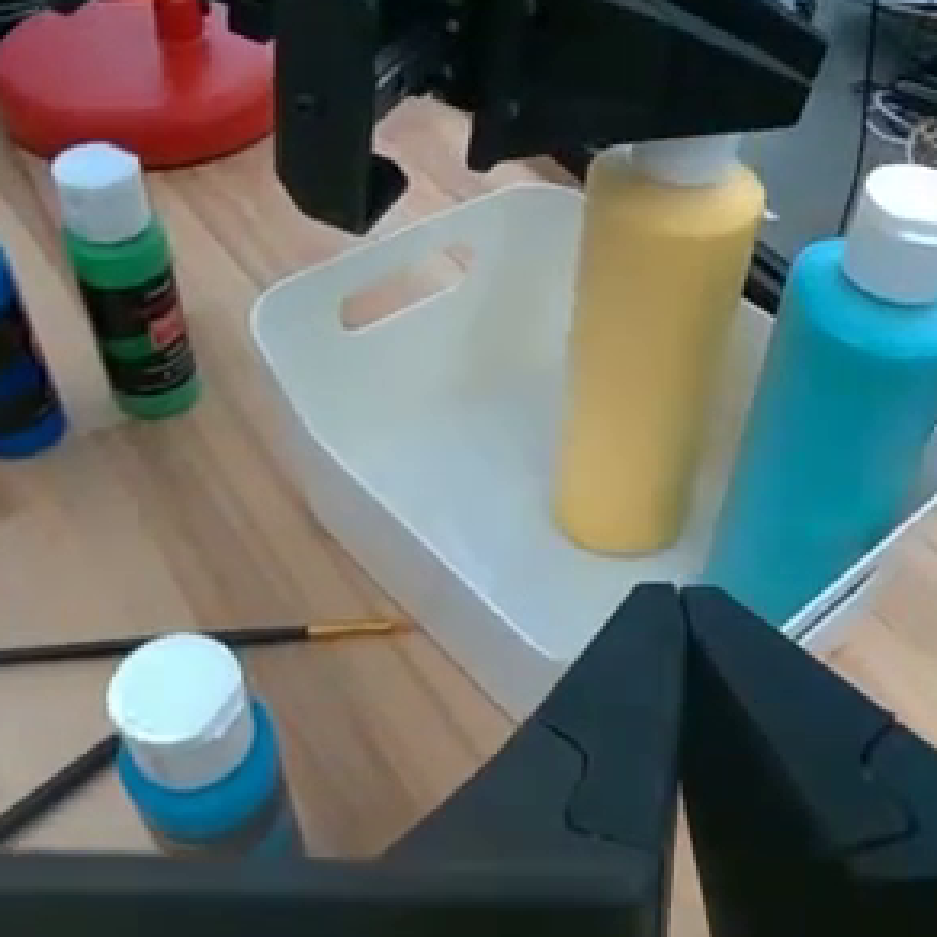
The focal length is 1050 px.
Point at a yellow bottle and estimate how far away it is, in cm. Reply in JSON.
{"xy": [649, 351], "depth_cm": 30.2}
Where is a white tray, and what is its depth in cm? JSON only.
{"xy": [415, 415], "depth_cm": 41.3}
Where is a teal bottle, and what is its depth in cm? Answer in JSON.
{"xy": [848, 415], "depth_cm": 26.4}
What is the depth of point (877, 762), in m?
0.07
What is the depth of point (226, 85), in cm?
52.3
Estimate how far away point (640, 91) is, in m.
0.24
